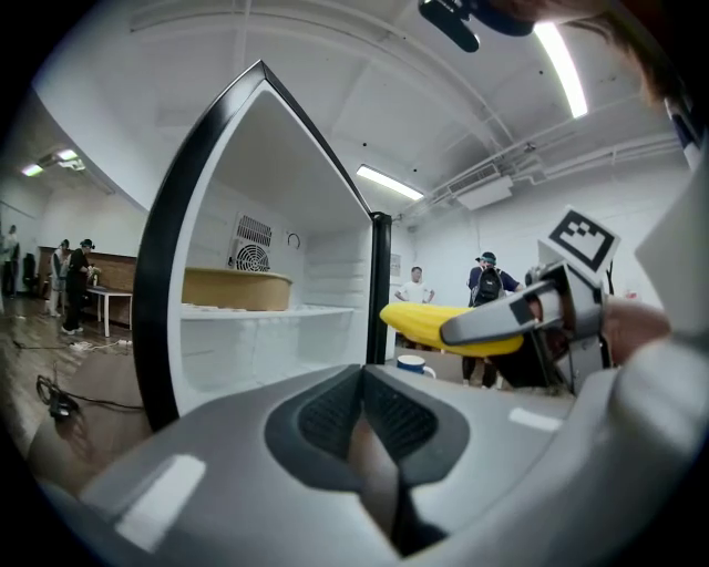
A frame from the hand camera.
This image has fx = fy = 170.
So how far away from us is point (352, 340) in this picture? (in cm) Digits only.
41.6
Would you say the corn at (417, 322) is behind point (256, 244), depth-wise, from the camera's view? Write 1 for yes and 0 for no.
0
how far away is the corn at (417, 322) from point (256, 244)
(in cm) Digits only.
36.8
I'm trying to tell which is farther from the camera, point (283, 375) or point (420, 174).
point (420, 174)
